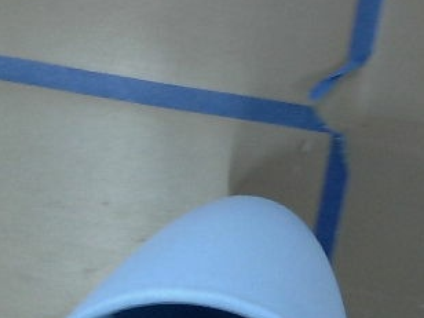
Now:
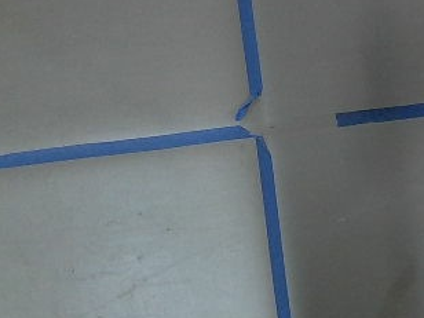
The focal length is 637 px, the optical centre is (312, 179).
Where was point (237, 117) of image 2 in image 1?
[313, 93]
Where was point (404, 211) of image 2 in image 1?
out of view
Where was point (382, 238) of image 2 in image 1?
out of view
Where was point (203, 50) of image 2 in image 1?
out of view
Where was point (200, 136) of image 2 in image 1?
[238, 106]
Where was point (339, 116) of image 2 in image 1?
out of view
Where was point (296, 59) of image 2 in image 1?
out of view
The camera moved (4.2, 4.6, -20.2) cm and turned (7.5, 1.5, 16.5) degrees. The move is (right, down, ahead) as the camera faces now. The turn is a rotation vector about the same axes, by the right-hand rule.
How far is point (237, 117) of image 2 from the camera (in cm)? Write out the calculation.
In image 1: (313, 93)
Lens distortion: small
Without the rotation = (313, 93) rotated by (-7.5, -1.5, -16.5) degrees = (284, 181)
Disparity in y = 181 − 117 = 64 px
Pixels from centre = 181 − 179 = 2 px
Depth = (focal length × move down − pixels from centre × move ahead) ÷ disparity = (637 × 4.6 − 2 × (-20.2)) ÷ 64 = (2930.2 − (-40.4)) ÷ 64 = 2970.6 ÷ 64 = 46.4 cm
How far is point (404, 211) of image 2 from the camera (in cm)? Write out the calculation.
In image 1: out of view, so can't triangulate
Depth by eye ≈ 48.0 cm
